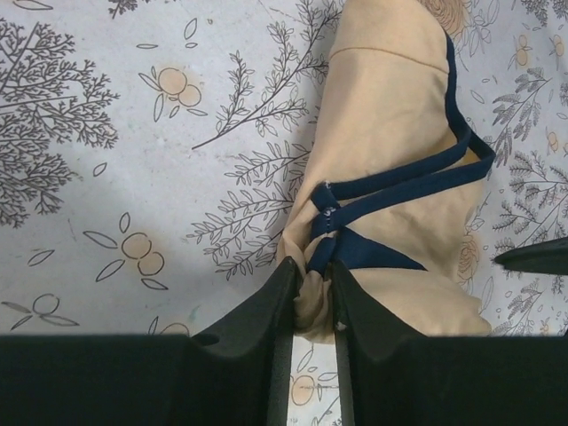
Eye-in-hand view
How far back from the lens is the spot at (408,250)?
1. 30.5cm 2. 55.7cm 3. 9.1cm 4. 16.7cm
4

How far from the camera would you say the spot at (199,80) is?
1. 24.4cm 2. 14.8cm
2

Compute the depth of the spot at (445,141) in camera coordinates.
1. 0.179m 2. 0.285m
1

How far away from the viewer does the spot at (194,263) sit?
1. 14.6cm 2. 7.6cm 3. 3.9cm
1

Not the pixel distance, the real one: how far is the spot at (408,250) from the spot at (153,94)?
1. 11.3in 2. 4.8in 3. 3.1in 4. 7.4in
2

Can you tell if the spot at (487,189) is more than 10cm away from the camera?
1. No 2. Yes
2

